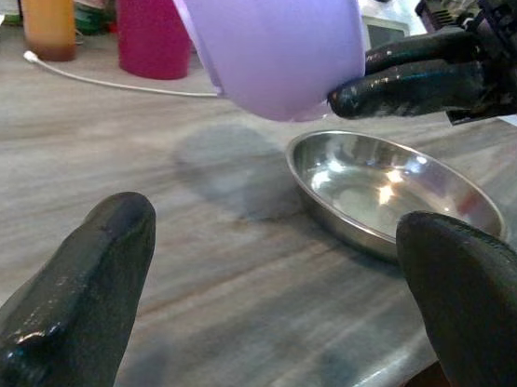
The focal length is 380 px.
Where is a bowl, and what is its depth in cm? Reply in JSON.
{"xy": [277, 36], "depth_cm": 15.2}
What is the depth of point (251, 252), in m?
0.219
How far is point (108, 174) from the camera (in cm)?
25.5
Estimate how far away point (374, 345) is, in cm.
18.4
